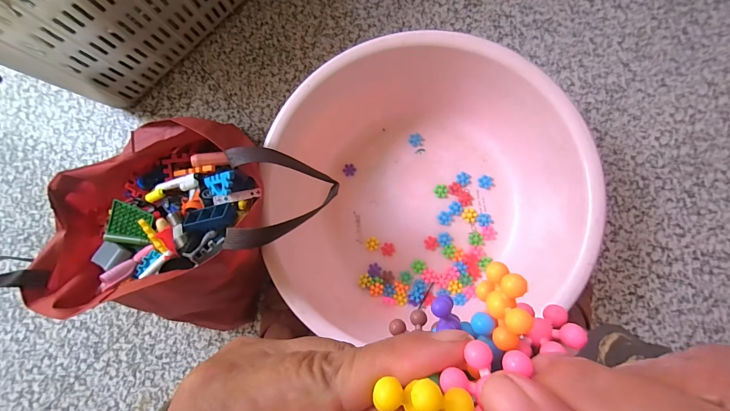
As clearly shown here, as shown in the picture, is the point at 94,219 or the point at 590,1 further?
the point at 590,1

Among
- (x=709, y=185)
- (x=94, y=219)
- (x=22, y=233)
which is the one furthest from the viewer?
(x=22, y=233)

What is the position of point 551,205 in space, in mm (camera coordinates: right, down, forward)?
(303, 0, 540)

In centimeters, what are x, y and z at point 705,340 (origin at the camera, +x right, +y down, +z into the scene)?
(58.6, 23.2, 57.3)

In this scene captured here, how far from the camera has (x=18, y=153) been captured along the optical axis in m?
0.793

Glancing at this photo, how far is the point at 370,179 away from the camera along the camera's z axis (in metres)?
0.673

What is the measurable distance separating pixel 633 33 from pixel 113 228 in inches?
39.35

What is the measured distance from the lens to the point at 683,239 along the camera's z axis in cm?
60.0

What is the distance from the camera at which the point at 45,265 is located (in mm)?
482

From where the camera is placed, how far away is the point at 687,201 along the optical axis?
0.606 metres

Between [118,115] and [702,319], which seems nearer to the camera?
[702,319]

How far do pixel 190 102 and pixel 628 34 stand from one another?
36.35 inches

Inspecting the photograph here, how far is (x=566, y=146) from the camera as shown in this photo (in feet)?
1.620

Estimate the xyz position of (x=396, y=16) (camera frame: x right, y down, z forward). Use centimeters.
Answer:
(6.7, -40.2, 71.1)

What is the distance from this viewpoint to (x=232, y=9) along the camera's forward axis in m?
0.740

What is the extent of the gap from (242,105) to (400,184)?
0.386 metres

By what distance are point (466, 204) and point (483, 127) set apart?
0.147 meters

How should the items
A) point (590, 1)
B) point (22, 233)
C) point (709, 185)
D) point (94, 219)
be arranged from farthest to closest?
point (22, 233), point (590, 1), point (709, 185), point (94, 219)

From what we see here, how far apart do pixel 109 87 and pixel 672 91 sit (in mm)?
1100

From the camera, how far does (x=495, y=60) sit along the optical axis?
1.676ft

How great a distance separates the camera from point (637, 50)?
0.652 m

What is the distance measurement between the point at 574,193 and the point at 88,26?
820 millimetres
